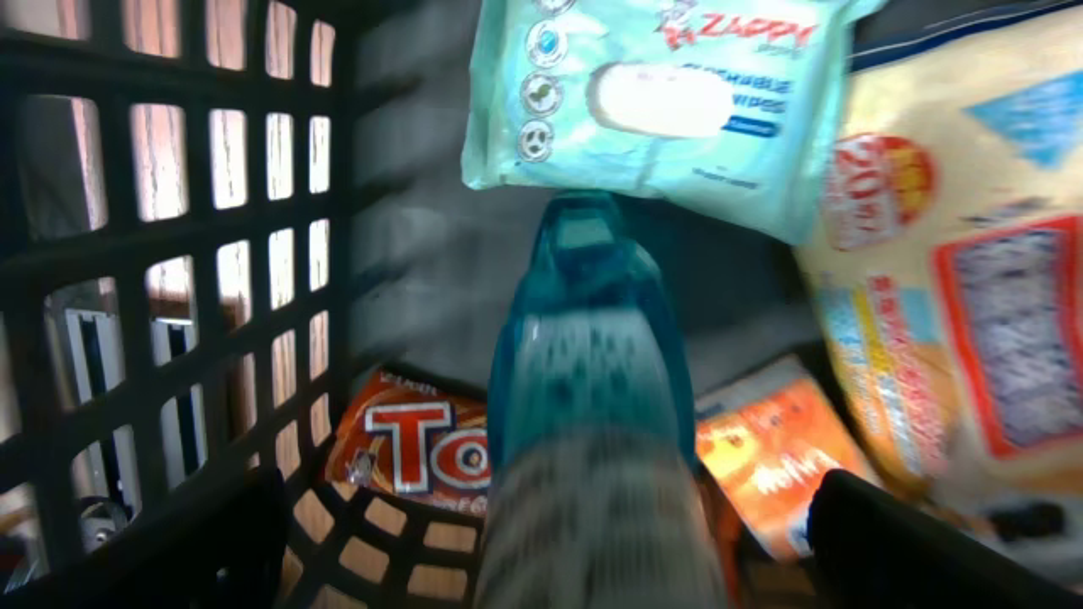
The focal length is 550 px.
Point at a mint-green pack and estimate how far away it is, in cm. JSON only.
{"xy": [648, 98], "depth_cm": 17.3}
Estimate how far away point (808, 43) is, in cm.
16.4
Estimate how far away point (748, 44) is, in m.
0.165
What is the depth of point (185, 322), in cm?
13.7
